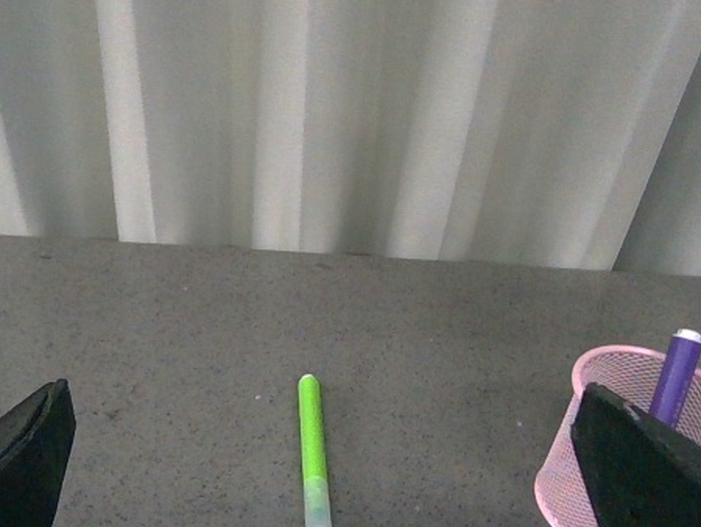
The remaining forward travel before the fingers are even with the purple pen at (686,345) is 20.6 cm.
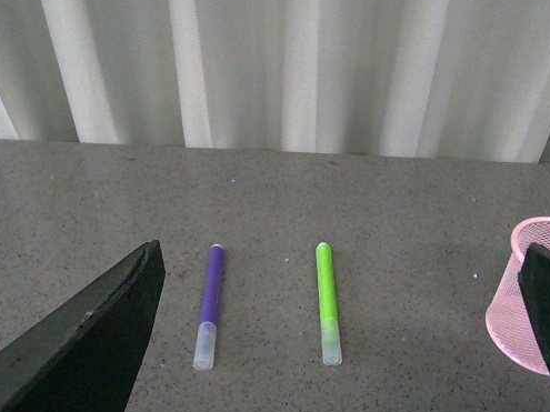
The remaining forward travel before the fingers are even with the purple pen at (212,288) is 22.4 cm.
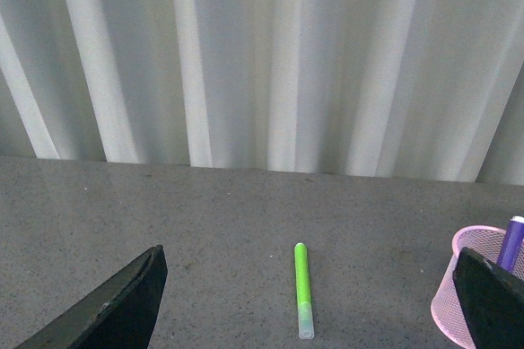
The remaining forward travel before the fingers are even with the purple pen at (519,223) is 20.7 cm.
